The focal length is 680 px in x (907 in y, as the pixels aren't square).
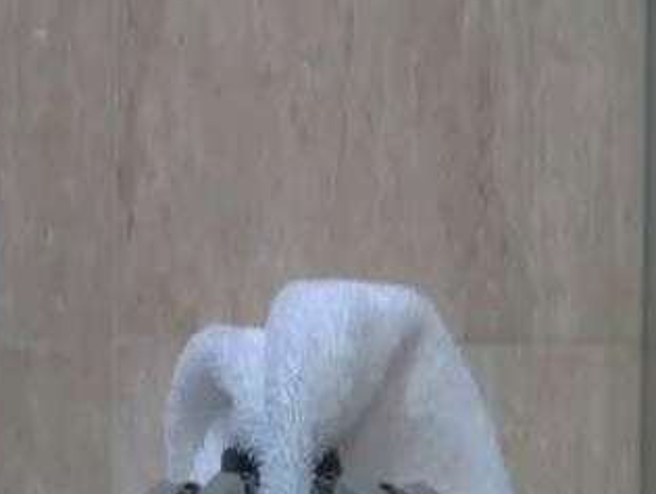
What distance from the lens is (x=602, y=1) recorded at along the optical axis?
1.124ft

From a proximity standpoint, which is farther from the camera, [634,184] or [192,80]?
[634,184]

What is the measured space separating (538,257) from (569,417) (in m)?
0.061

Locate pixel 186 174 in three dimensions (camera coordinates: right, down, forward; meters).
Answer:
(-0.068, -0.026, 0.316)

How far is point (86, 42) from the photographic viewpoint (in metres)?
0.308

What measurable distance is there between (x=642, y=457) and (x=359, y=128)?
0.597ft

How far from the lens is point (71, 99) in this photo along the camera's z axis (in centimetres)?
30.8

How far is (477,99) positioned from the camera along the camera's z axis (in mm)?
335

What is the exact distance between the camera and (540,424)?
34.1cm

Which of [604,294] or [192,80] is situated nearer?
[192,80]

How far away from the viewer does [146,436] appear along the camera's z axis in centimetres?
31.4

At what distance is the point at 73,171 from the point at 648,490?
296mm

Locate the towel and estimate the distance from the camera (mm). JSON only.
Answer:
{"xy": [298, 399], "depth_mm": 180}

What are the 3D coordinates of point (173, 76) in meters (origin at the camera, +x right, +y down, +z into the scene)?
(-0.074, -0.062, 0.314)

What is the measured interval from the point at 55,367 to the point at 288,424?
0.582ft

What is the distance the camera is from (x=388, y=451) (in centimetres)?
19.9

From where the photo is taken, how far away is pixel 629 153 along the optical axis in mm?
345
